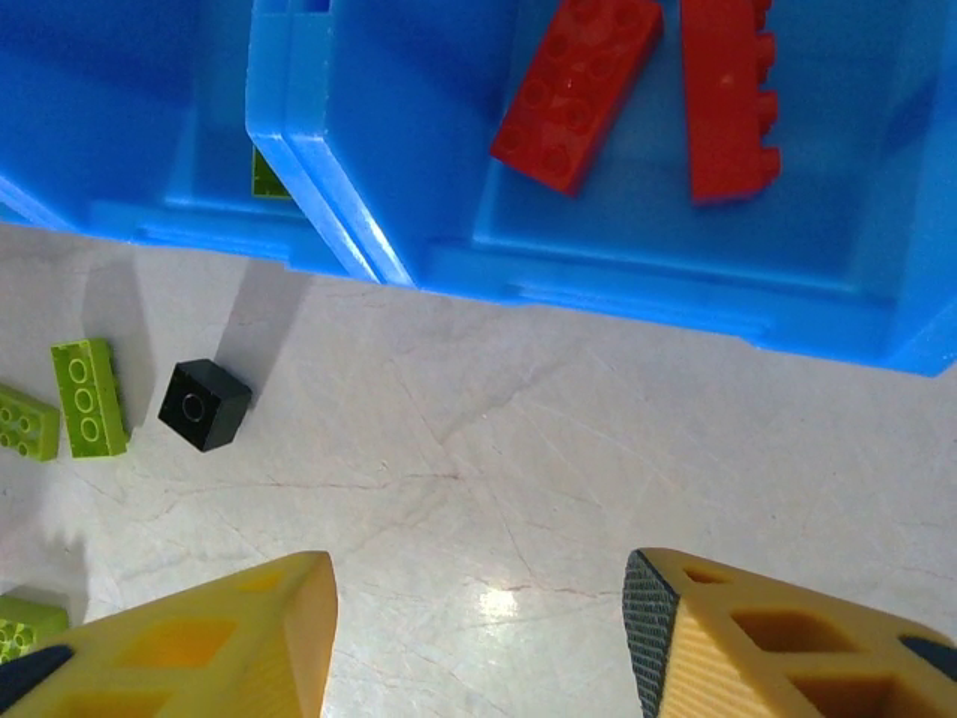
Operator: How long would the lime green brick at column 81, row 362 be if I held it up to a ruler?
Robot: It comes to about 6.3 centimetres.
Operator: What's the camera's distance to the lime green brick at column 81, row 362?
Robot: The lime green brick at column 81, row 362 sits about 31.0 centimetres away.
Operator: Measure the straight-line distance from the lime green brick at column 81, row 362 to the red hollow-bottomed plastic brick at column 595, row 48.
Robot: roughly 29.4 centimetres
